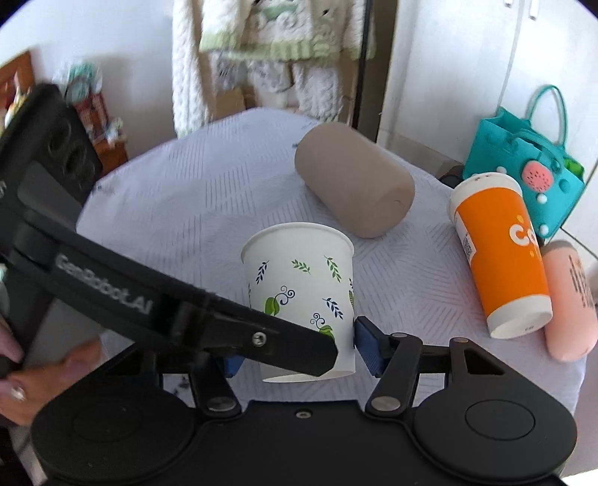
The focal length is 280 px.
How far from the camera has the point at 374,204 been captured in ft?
0.677

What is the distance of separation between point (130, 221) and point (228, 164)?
0.448 ft

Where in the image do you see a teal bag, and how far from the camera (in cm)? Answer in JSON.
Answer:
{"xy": [531, 165], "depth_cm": 41.4}

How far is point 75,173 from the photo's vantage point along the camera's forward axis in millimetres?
112

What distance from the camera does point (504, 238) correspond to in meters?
0.177

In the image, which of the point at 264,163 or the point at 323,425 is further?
the point at 264,163

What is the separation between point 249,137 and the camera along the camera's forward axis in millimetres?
364

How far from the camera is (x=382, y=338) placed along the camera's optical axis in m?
0.101

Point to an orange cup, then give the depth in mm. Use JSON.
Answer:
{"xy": [501, 262], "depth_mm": 174}

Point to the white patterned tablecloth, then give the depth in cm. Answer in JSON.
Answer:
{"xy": [194, 209], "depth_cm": 26.3}

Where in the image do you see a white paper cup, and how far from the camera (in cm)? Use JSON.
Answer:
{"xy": [303, 295], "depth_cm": 11.9}

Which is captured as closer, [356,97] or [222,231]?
[222,231]

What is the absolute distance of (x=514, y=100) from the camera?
1.585ft

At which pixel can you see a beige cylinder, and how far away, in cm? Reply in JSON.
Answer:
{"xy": [355, 187], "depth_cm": 21.2}

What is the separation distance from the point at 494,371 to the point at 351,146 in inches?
8.13

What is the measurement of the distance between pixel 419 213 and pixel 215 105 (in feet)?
2.790

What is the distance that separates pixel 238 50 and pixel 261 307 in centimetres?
67.9

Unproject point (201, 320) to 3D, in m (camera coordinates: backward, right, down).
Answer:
(-0.062, -0.024, 0.014)

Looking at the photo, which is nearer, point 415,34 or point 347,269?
point 347,269

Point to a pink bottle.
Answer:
[568, 303]

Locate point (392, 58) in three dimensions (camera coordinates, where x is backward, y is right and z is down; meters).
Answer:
(-0.636, 0.268, -0.601)

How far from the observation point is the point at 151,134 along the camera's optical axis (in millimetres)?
1173

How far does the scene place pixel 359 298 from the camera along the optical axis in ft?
0.676
